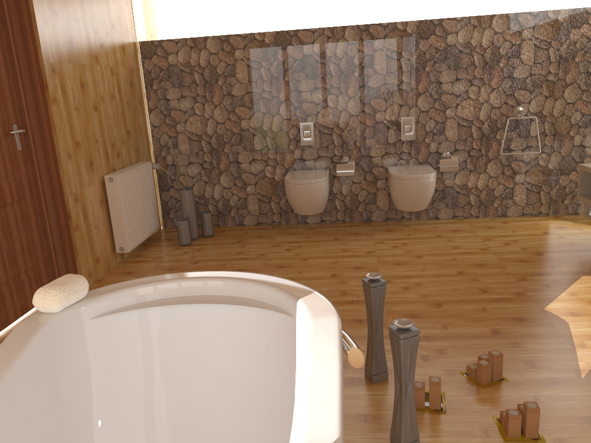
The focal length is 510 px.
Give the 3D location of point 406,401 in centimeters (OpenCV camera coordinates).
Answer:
(38, 61, 174)

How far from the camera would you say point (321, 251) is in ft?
13.0

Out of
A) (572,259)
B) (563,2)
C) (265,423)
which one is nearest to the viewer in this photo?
(265,423)

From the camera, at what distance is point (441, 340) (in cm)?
252

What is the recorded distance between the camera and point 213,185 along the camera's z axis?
15.6 ft

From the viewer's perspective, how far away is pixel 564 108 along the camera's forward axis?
427 centimetres

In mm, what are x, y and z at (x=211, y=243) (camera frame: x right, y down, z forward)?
(-715, 189, 4356)

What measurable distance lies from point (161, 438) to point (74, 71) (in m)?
2.74

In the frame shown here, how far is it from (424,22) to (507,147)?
1.27 m

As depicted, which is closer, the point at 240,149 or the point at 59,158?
the point at 59,158

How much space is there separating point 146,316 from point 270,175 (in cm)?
318

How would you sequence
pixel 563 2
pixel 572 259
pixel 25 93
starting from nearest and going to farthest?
pixel 25 93 → pixel 572 259 → pixel 563 2

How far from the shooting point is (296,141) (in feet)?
15.0

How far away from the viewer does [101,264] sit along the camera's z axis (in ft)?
12.3

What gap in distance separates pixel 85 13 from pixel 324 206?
7.64 feet

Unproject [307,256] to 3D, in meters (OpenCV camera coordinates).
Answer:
(0.09, 0.26, 3.88)

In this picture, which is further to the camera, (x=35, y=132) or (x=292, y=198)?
(x=292, y=198)

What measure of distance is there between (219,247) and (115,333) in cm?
269

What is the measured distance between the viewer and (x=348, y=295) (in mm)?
3129

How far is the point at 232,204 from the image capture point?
479cm

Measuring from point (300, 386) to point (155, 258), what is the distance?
288 cm

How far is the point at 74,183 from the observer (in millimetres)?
3417

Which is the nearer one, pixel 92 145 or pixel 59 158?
pixel 59 158
